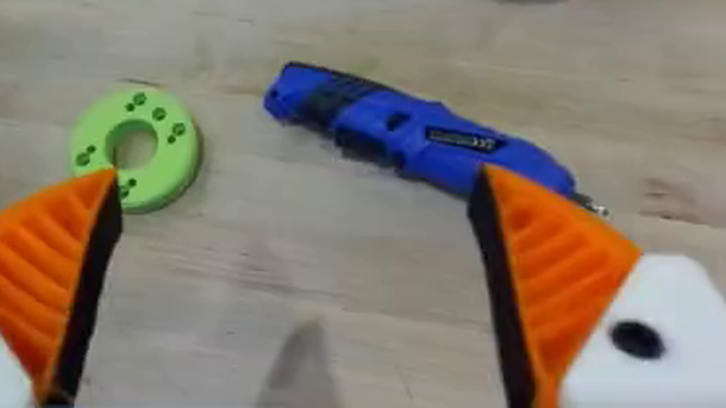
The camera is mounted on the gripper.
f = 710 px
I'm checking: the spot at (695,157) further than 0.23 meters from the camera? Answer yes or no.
Yes.
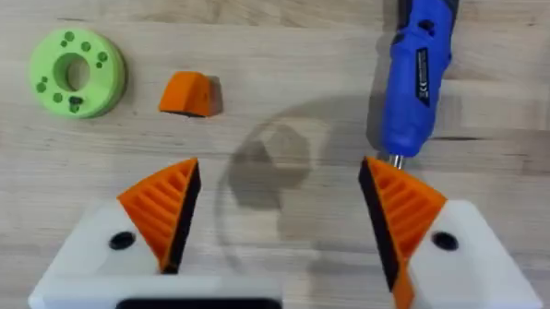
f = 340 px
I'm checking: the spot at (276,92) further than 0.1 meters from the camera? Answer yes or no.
Yes.
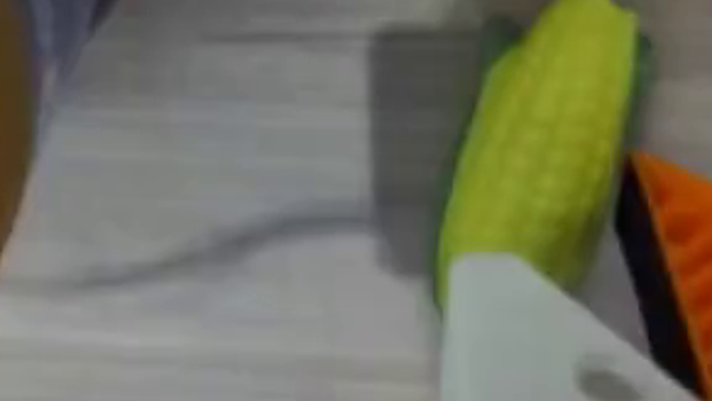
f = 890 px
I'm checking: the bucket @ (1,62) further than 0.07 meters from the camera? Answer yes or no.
Yes.
